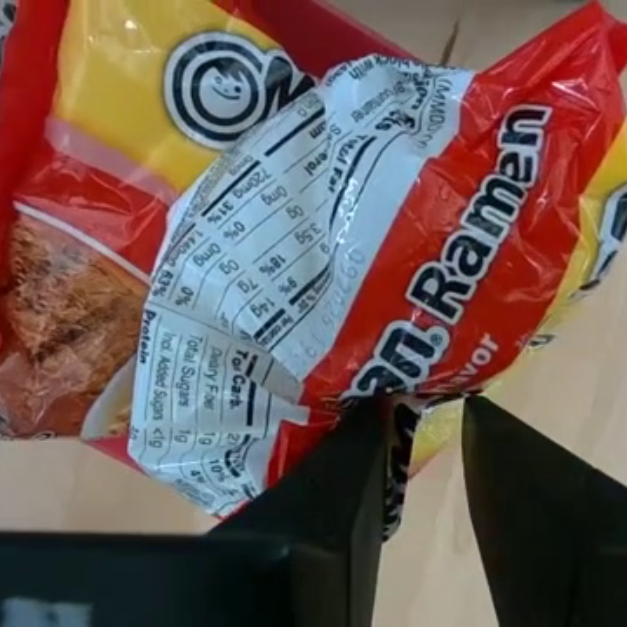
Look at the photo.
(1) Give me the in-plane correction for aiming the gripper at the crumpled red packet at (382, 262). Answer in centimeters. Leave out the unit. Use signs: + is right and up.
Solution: [-0.8, +3.4]
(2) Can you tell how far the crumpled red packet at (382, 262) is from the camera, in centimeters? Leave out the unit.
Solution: 8.8
